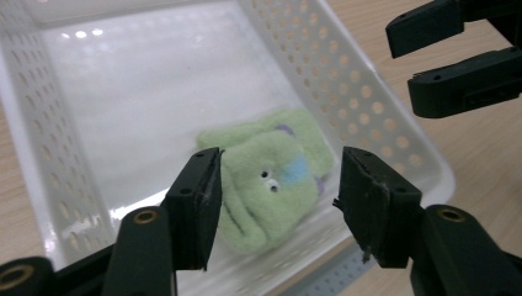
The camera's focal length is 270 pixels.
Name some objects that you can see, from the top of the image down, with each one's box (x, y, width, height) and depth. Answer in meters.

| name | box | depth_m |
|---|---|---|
| white plastic basket | [0, 0, 454, 295] | 0.215 |
| green plush toy | [197, 109, 137, 145] | 0.173 |

